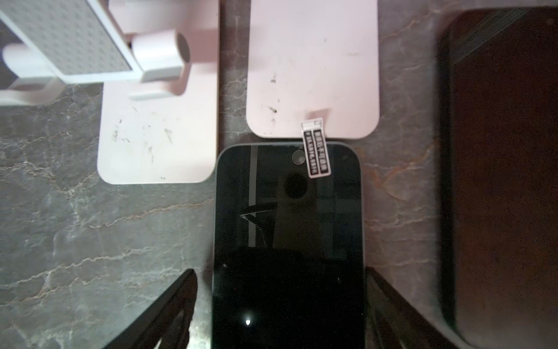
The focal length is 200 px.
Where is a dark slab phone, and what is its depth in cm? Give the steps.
Pixel: (289, 298)
Endpoints: (214, 245), (362, 245)
Size in the image = 362 − 214 = 148 px
Physical size ≈ 7.0 cm
Depth = focal length × physical size ÷ size in the image = 200 × 7.0 ÷ 148 = 9.5 cm
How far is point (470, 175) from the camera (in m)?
0.091
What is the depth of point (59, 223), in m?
0.112
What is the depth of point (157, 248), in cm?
10.6
